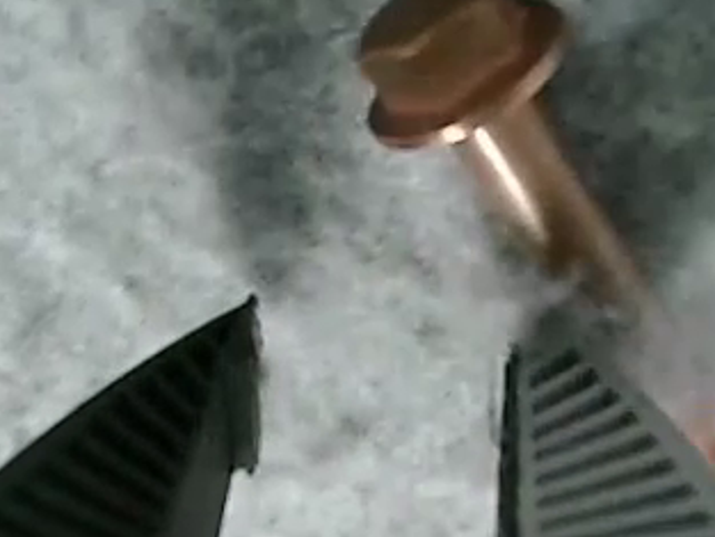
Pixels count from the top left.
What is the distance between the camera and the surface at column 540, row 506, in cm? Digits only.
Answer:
9.8
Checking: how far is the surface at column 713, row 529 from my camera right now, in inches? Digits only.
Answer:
3.7
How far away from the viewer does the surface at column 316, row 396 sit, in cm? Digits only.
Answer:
14.9
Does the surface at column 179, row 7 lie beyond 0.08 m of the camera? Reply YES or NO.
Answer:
YES
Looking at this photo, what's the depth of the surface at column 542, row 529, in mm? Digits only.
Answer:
95
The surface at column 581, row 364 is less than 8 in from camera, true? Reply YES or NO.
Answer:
YES
